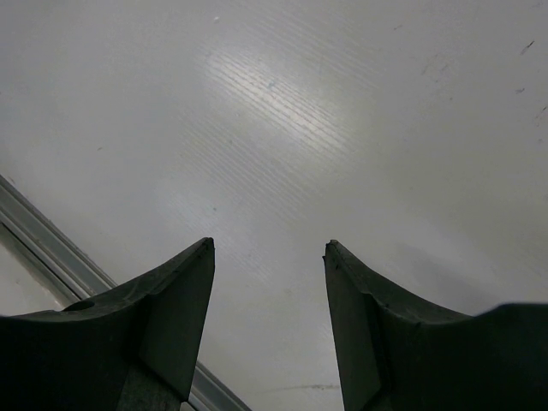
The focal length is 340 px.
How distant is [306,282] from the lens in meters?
0.29

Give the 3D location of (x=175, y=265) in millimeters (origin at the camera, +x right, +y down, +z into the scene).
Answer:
(-35, 20, 109)

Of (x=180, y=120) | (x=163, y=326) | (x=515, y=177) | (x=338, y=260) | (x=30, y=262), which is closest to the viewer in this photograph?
(x=163, y=326)

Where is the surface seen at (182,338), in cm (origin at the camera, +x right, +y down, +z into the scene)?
(-3.1, 4.3, 10.5)

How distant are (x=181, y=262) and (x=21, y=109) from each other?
1.281ft

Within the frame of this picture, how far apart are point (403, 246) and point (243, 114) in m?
0.17

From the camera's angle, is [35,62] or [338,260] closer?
[338,260]

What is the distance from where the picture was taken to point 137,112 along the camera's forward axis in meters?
0.33

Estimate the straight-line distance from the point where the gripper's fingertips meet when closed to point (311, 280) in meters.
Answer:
0.15

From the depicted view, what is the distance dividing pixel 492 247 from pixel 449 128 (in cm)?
9.2

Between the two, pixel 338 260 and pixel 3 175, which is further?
pixel 3 175

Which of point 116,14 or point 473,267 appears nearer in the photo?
point 473,267

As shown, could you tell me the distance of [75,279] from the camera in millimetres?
371

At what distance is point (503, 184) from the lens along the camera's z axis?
23.5 cm

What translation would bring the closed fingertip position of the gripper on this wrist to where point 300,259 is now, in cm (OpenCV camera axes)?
(2.2, 2.8, 13.7)

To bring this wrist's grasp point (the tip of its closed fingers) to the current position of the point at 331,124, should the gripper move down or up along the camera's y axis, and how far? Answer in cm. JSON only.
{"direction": "up", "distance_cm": 8.2}

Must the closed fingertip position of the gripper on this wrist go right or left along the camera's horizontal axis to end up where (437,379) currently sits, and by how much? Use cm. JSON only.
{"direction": "right", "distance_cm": 2.9}

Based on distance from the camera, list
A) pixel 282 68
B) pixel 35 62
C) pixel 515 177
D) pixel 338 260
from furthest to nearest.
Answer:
pixel 35 62 > pixel 282 68 > pixel 515 177 > pixel 338 260

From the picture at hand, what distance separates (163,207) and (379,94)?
22.0 cm

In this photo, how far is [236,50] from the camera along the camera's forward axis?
289 mm

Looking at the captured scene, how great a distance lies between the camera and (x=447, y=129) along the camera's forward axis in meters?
0.24

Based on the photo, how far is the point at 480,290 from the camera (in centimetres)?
24.5

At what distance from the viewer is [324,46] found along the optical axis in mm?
266

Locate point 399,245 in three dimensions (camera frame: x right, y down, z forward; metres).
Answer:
(0.091, 0.033, 0.260)

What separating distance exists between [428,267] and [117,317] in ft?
0.79

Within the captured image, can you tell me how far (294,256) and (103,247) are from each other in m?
0.21

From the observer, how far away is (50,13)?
350 mm
